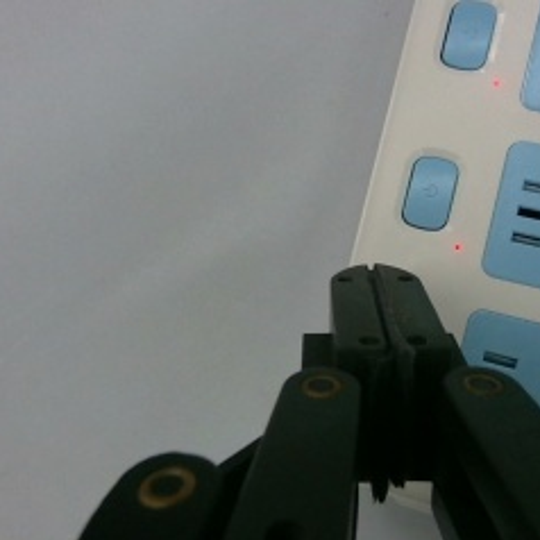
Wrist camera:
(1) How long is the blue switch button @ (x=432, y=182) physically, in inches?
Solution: I'd put the blue switch button @ (x=432, y=182) at 0.7 in.
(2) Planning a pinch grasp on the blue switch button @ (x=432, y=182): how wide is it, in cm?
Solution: I'd say 1.1 cm.
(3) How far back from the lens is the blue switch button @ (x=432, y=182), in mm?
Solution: Roughly 124 mm.
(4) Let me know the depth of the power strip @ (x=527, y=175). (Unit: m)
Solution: Around 0.119 m.
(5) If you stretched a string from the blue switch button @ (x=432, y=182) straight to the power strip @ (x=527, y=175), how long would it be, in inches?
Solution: About 0.9 in.
